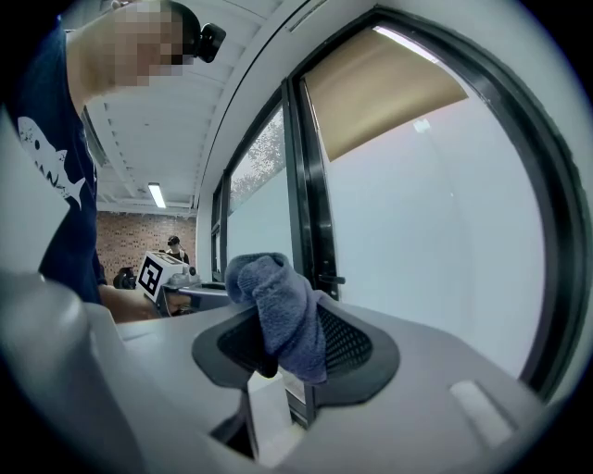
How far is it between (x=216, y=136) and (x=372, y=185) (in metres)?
1.826

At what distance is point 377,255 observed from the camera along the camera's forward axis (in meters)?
0.404

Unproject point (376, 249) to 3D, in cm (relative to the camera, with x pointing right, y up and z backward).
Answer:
(25.5, -5.6, -40.7)

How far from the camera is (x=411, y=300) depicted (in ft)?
1.020

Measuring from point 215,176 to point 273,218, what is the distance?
1.990 meters

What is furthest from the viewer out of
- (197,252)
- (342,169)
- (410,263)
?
(197,252)

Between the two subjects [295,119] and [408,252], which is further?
[295,119]

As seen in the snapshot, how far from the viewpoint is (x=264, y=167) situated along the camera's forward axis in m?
1.063

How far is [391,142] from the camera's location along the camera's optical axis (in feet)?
1.173

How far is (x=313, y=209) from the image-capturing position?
59.0 cm

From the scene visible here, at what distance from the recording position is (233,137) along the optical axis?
4.650ft

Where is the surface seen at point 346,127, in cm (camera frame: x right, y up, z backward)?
(20.2, 42.0, -46.4)

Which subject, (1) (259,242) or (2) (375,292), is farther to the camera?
(1) (259,242)

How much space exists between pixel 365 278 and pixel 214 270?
2.631 m

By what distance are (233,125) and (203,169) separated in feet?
3.647

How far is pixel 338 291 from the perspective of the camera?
1.626ft

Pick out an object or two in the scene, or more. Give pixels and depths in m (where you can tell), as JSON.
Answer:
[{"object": "handle", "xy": [331, 279], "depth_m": 0.460}, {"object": "cloth", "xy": [281, 313]}]

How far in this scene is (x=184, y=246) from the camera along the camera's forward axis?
314.6 cm
